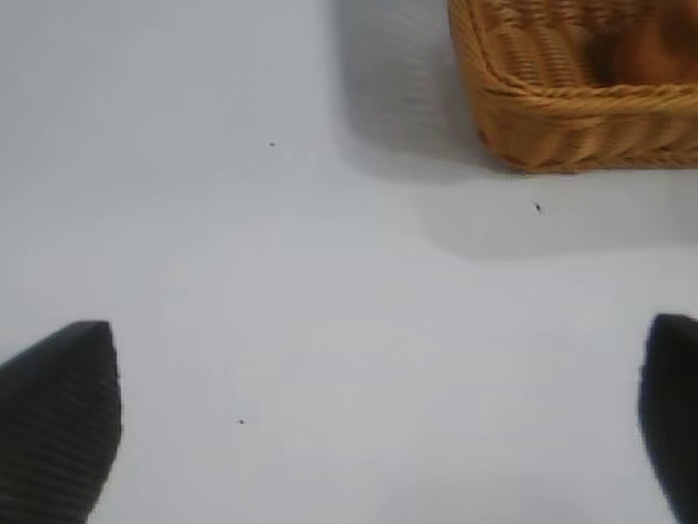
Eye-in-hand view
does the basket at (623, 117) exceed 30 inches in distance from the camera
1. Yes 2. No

2

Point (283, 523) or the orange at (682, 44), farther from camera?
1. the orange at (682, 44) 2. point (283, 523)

1

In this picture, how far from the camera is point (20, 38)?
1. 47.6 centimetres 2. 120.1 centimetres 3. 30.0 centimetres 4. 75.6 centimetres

1

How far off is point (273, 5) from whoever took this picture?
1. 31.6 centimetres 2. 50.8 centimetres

2

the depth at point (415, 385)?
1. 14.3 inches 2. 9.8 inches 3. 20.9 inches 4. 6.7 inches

1

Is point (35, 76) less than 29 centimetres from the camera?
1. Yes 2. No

2

